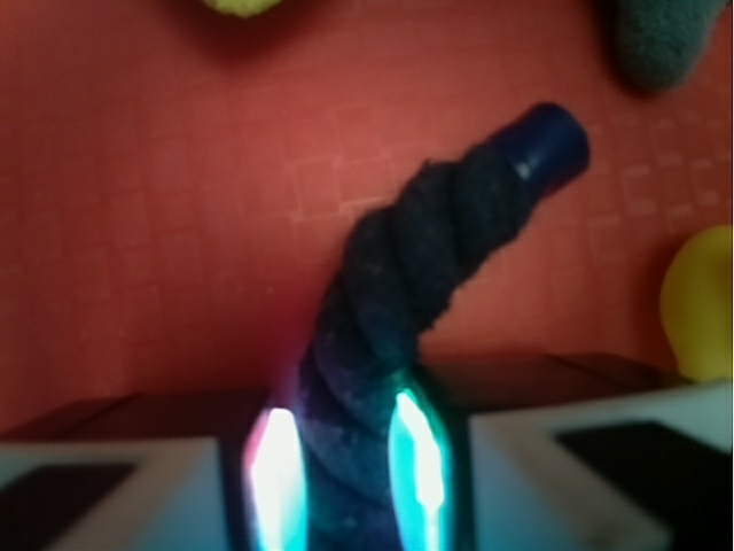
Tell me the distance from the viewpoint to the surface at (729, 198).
Approximately 7.7 centimetres
